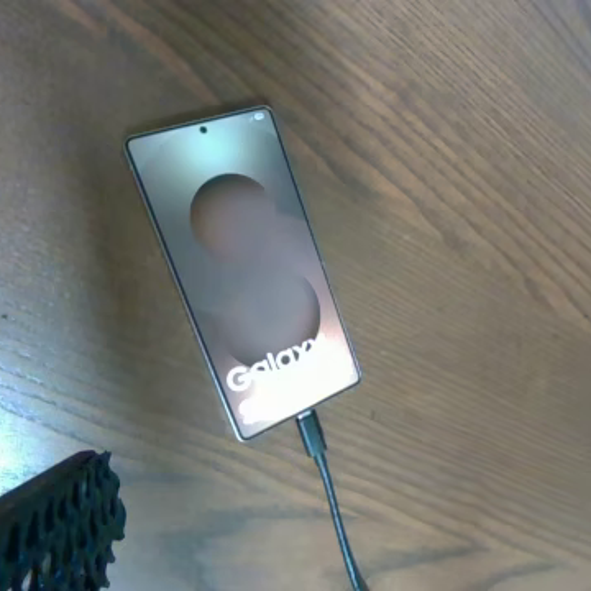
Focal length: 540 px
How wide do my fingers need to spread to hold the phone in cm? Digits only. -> 7.5
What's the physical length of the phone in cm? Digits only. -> 16.0
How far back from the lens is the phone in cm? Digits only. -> 26.6
